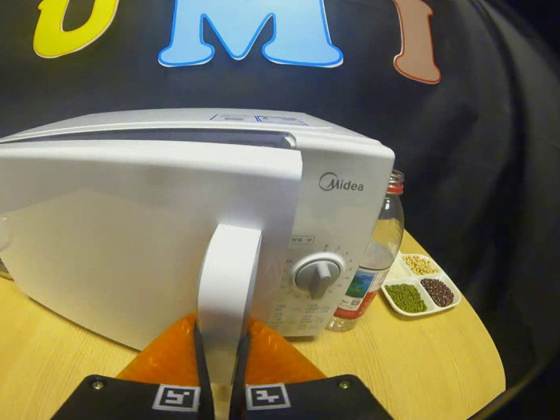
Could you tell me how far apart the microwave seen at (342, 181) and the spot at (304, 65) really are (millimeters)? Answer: ~380 mm
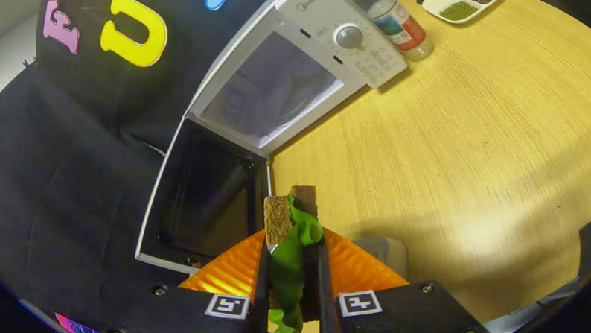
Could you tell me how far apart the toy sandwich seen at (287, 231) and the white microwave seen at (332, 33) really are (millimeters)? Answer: ~299 mm
